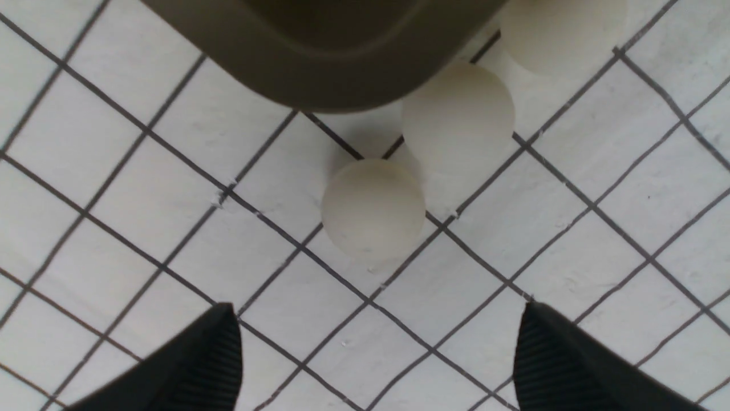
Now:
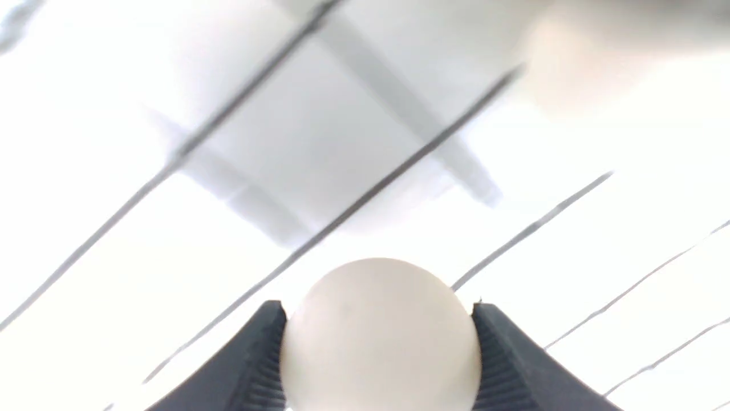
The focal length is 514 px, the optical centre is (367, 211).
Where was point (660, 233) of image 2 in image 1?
[537, 224]
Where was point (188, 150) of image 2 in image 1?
[224, 194]
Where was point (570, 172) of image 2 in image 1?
[457, 187]
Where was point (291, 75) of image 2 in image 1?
[274, 147]
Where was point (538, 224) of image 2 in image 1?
[446, 223]
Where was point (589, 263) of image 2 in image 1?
[491, 248]
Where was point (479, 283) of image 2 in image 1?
[416, 267]
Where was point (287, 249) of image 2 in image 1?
[287, 251]
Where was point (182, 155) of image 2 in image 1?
[221, 198]
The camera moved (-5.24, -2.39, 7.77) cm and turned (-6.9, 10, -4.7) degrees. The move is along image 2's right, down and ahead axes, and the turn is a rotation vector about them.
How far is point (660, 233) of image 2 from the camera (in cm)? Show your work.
In image 1: (537, 224)
Lens distortion: small
Corrected for the turn = (537, 224) rotated by (6.9, -10, 4.7) degrees = (443, 172)
Parallax in x = 443 - 660 = -217 px
Pixels from centre = 443 - 367 = 76 px
Depth = (focal length × move right - pixels from centre × move ahead) / parallax = (514 × (-5.24) - 76 × 7.77) / (-217) = (-2693.36 - 590.52) / (-217) = -3283.88 / (-217) = 15.1 cm
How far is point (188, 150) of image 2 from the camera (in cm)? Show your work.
In image 1: (224, 194)
Lens distortion: small
Corrected for the turn = (224, 194) rotated by (6.9, -10, 4.7) degrees = (123, 111)
Parallax in x = 123 - 188 = -65 px
Pixels from centre = 123 - 367 = -244 px
Depth = (focal length × move right - pixels from centre × move ahead) / parallax = (514 × (-5.24) - (-244) × 7.77) / (-65) = (-2693.36 - (-1895.88)) / (-65) = -797.48 / (-65) = 12.3 cm
